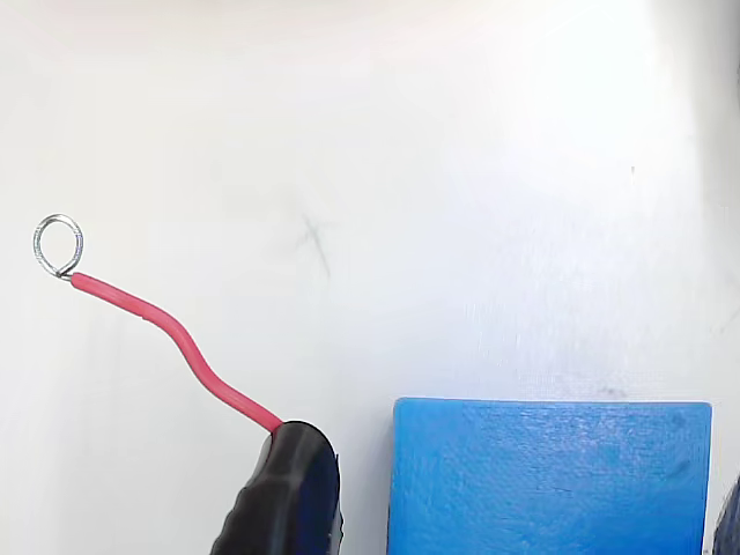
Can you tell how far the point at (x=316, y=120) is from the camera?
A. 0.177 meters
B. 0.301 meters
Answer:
A
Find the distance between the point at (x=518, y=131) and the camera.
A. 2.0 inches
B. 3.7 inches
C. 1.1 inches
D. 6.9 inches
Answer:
D
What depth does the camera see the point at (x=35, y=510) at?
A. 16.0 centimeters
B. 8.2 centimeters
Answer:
A
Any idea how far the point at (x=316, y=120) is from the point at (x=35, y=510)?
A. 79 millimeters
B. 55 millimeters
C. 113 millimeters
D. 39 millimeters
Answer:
C
